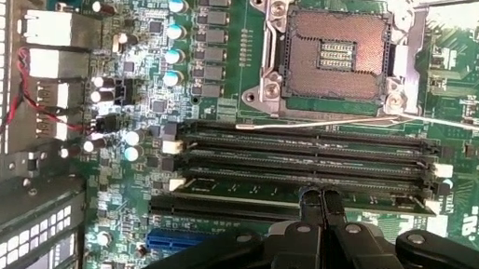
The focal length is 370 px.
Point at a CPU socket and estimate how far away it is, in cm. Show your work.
Position in the image: (334, 51)
Edges: (284, 51), (386, 59)
Size in the image = sqrt((386 - 284)**2 + (59 - 51)**2) = 102 px
Physical size ~ 5.8 cm
Distance from the camera = focal length * physical size / size in the image = 370 * 5.8 / 102 = 21.0 cm
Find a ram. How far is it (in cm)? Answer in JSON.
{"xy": [249, 187], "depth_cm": 21.0}
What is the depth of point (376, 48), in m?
0.208
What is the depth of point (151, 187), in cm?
21.8
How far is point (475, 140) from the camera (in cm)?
21.1
